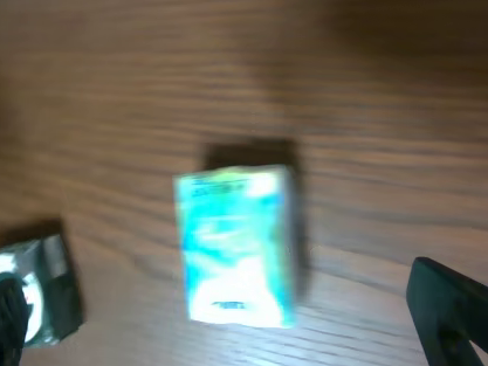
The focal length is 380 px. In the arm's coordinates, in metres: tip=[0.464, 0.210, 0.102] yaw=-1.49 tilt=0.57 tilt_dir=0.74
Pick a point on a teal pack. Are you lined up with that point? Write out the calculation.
Teal pack: pixel (235, 246)
Spot straight below the gripper: (270, 246)
Gap right in the image ≈ -0.015 m
Gap up in the image ≈ 0.000 m
Image right, in the arm's axes = (cos(yaw), sin(yaw)) = (cos(-1.49), sin(-1.49)) = (0.081, -0.997)
Image up, in the arm's axes = (-sin(yaw), cos(yaw)) = (0.997, 0.081)
Move = gap right · image right + gap up · image up = -0.015 · (0.081, -0.997) + 0.000 · (0.997, 0.081) = (-0.001, 0.015) m
New position = tip + move = (0.464, 0.210) + (-0.001, 0.015) = (0.463, 0.225) m
Distance to move = √((-0.001)² + 0.015²) = 0.015 m
Lined up (within 0.02 m)? 0.015 < 0.02, so yes
